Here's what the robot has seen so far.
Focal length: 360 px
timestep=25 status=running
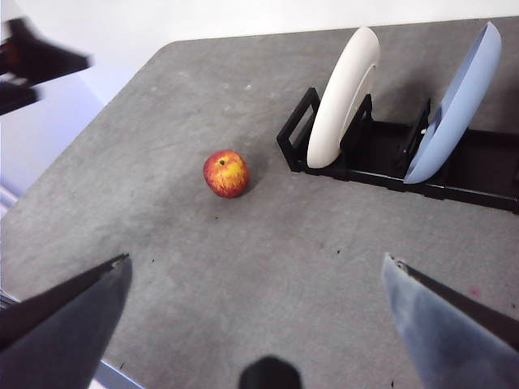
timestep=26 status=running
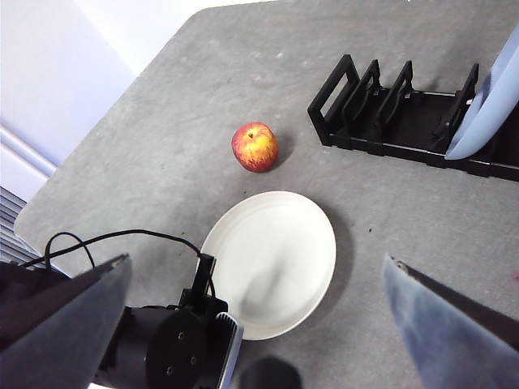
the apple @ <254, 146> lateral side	Left.
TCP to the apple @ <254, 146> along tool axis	0.426 metres.
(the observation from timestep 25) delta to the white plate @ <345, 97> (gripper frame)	0.092 metres right, 0.023 metres up, 0.318 metres forward.
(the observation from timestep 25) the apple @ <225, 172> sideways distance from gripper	0.061 metres left.
